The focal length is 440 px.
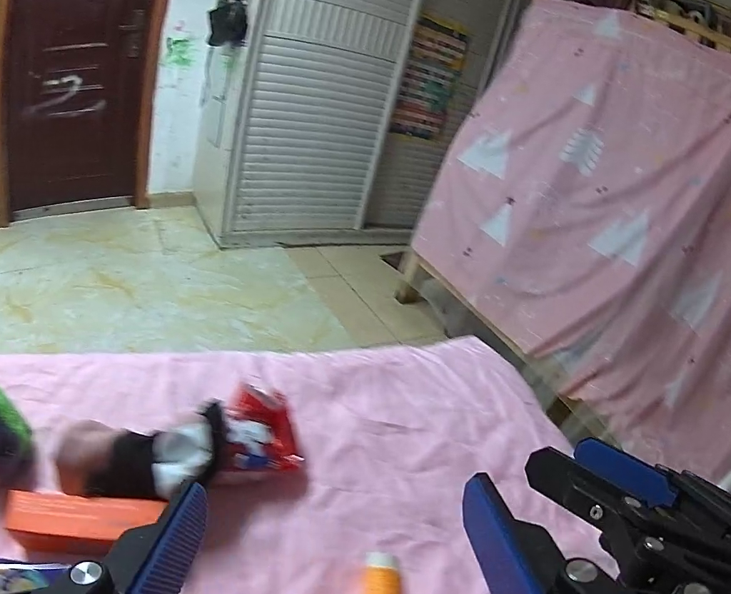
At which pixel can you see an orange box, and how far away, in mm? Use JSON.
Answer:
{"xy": [73, 520], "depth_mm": 155}

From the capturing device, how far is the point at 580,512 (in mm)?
133

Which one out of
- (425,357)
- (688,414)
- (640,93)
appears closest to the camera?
(425,357)

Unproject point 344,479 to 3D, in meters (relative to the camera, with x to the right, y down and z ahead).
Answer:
(-0.012, 0.111, 0.252)

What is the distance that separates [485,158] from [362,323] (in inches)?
32.66

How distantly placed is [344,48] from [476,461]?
76.12 inches

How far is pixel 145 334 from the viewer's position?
4.589 ft

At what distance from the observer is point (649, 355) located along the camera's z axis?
3.840ft

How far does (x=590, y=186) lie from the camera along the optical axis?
1.314m

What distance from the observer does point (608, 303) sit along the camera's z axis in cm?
123.4

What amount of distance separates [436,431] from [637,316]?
118.2cm

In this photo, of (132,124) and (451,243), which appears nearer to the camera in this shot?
(451,243)

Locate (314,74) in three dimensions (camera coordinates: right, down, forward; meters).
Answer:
(-0.203, -1.000, 1.768)

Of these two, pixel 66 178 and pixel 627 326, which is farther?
pixel 66 178

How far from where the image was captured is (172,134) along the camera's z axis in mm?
2143

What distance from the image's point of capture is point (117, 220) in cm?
205.9

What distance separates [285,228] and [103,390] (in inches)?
77.59

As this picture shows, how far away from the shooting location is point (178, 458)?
18.9 cm

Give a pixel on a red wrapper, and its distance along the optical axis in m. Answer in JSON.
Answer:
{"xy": [267, 435], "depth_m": 0.238}
